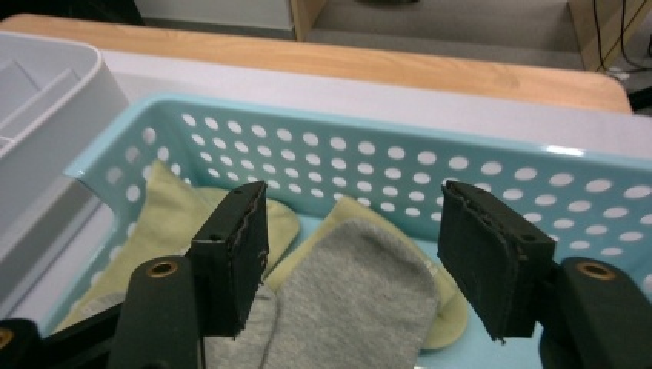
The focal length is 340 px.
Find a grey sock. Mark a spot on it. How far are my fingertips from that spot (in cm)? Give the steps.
Where the fingertips would meet: at (351, 204), depth ≈ 11.2 cm
Grey sock: at (355, 295), depth ≈ 16.8 cm
Forward = object depth - fingertip depth = 16.8 - 11.2 = 5.6 cm
Right of the fingertips ≈ 0.7 cm
Down from the fingertips ≈ 5.0 cm
Straight-line distance = sqrt(forward^2 + right^2 + down^2) = sqrt(5.6^2 + 0.7^2 + 5.0^2) = 7.5 cm
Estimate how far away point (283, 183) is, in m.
0.215
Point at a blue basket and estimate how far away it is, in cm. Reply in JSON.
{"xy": [229, 143], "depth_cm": 20.0}
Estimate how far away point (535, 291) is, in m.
0.066
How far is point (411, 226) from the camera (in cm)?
20.9
